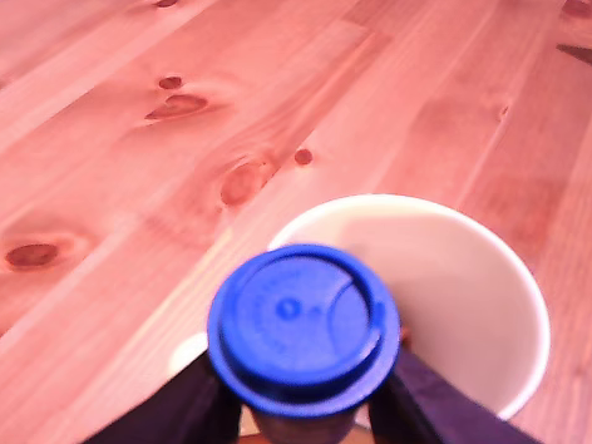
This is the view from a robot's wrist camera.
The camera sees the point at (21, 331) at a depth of 9 inches.
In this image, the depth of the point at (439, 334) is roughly 8 inches.
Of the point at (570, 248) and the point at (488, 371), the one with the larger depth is the point at (570, 248).
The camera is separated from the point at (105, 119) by 13 inches.
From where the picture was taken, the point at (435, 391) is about 4 inches away.
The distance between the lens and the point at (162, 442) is 3 inches.
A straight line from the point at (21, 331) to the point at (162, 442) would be 7 inches long.
